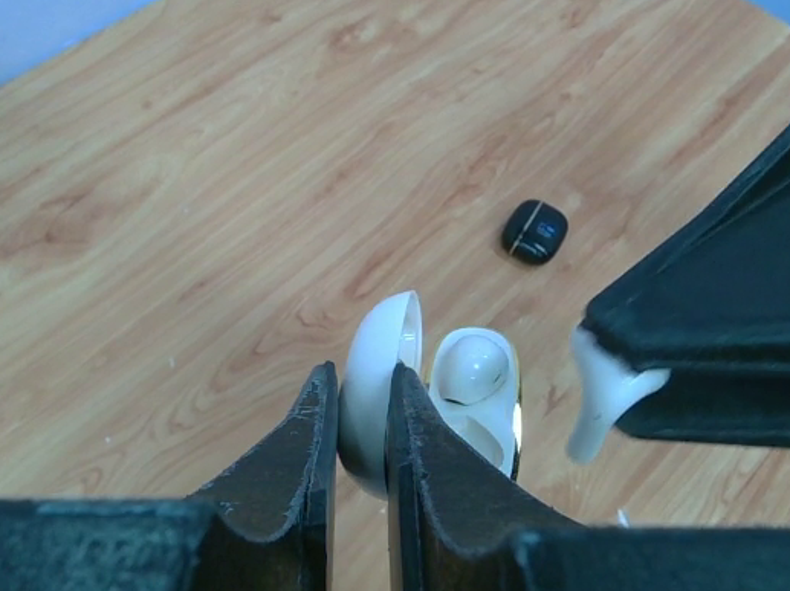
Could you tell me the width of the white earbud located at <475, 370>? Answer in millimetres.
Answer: 15 mm
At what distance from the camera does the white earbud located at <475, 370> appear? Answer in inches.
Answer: 6.1 in
